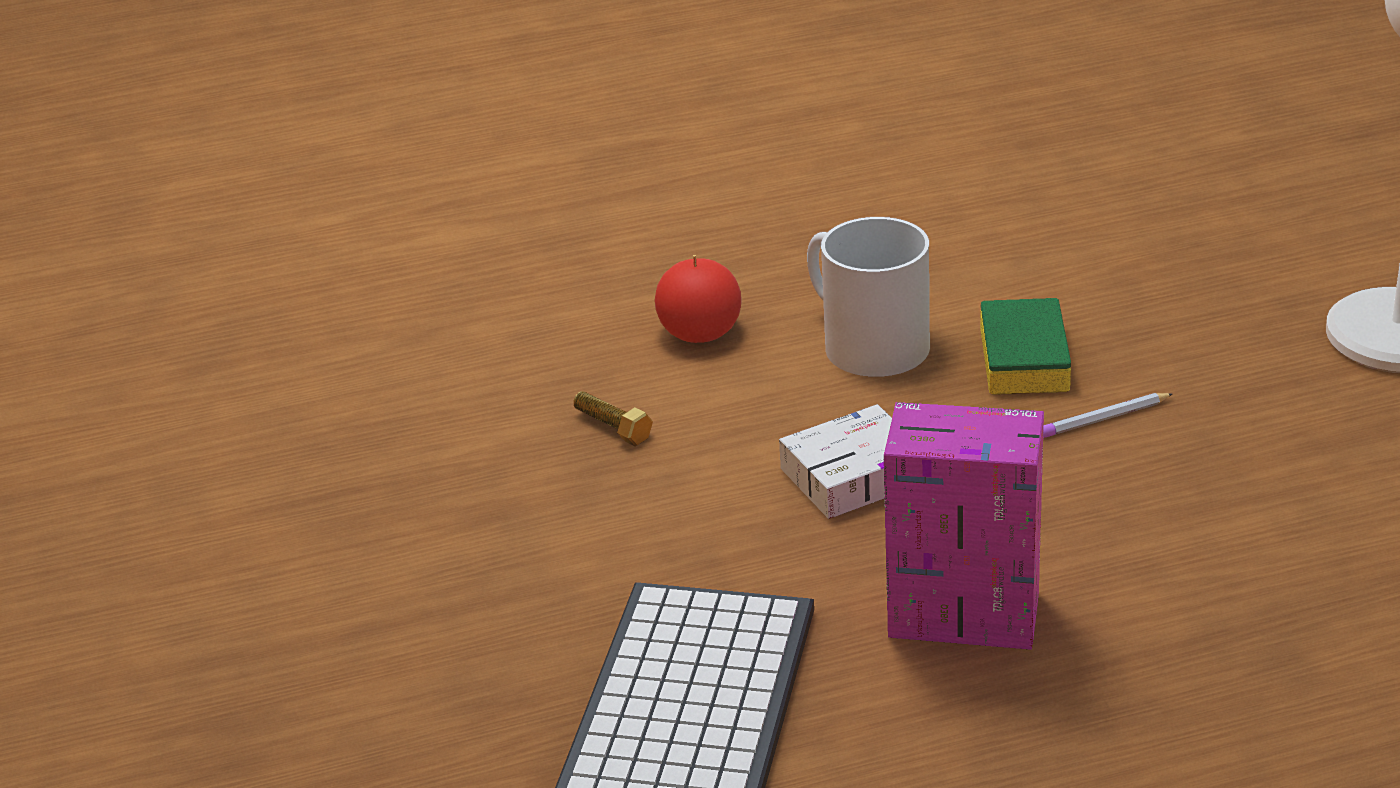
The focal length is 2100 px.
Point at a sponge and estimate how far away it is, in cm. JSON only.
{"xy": [1025, 346], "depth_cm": 168.7}
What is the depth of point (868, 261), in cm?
175.3
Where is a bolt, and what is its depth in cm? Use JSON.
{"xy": [615, 417], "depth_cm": 166.4}
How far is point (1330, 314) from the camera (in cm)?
172.0
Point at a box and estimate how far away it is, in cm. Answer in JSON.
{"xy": [839, 460], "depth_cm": 157.6}
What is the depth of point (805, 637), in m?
1.449
